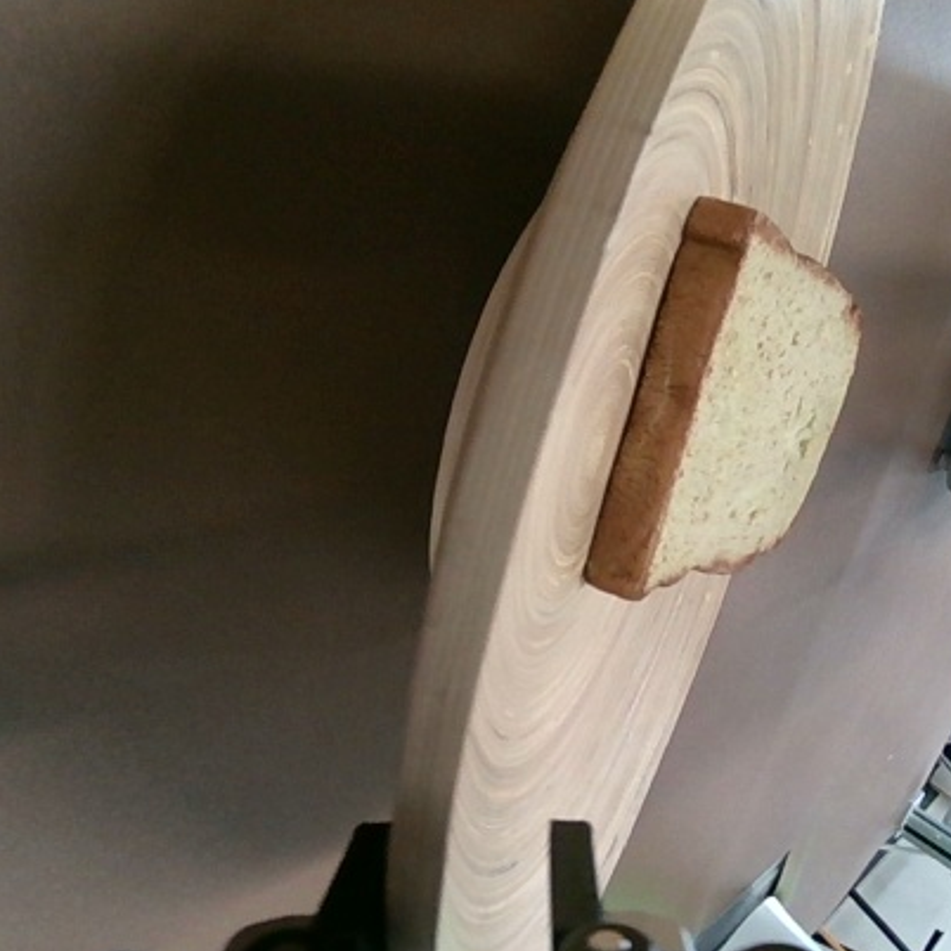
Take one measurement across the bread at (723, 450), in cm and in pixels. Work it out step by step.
Physical size ≈ 7.5 cm
Endpoints: (688, 571), (785, 237)
Size in pixels = sqrt((785 - 688)^2 + (571 - 237)^2) = 348 px
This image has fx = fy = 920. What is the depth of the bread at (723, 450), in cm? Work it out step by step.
Depth = focal length * physical size / size in pixels = 920 * 7.5 / 348 = 19.8 cm
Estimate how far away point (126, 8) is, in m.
0.153
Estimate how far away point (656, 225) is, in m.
0.157
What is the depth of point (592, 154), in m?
0.125
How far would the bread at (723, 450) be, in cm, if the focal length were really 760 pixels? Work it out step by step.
Depth = focal length * physical size / size in pixels = 760 * 7.5 / 348 = 16.4 cm
